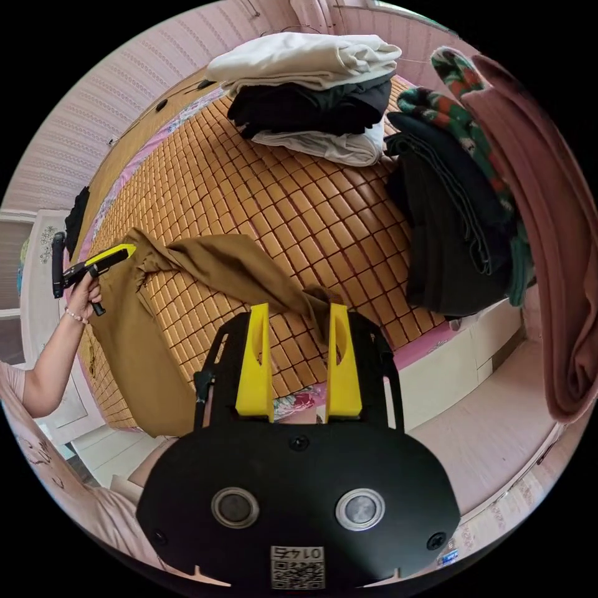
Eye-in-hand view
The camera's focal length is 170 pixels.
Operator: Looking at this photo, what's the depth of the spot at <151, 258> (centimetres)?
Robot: 28.8 centimetres
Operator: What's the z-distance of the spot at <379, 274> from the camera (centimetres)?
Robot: 22.6 centimetres
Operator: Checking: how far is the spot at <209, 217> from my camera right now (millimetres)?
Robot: 276 millimetres
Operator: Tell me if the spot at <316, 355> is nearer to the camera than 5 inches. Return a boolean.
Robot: False
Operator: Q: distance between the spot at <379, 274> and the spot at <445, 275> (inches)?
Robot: 3.5 inches
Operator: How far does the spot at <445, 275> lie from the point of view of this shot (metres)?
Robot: 0.154 metres
